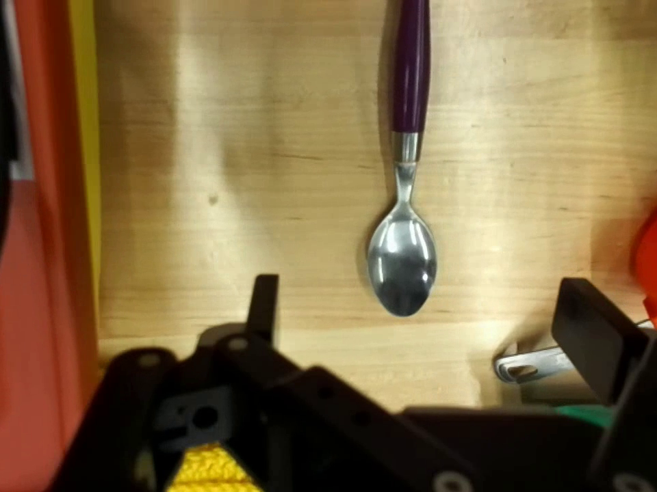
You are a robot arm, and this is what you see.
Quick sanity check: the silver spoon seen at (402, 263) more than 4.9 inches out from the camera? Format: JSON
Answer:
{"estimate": true}
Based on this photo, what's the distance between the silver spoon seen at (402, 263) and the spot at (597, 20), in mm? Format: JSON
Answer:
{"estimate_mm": 125}
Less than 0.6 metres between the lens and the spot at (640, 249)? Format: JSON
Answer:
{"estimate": true}
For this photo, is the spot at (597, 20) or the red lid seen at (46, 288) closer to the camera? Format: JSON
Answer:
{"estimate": "red lid seen at (46, 288)"}
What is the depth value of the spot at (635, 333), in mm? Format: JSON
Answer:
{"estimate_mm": 127}
